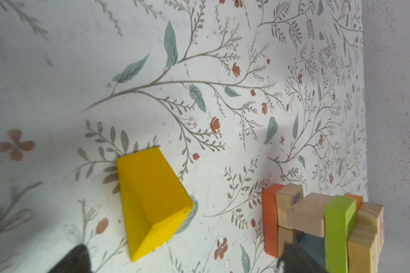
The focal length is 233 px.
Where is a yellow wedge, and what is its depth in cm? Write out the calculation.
Location: (154, 200)
Edge pixels: (122, 207), (189, 196)
Span in the image = sqrt((189 - 122)**2 + (207 - 196)**2) = 68 px
True span ~ 3.7 cm
Depth = focal length * true span / span in the image = 233 * 3.7 / 68 = 12.7 cm
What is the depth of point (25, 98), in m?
0.102
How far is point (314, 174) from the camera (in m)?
0.330
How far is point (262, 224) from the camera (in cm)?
23.4
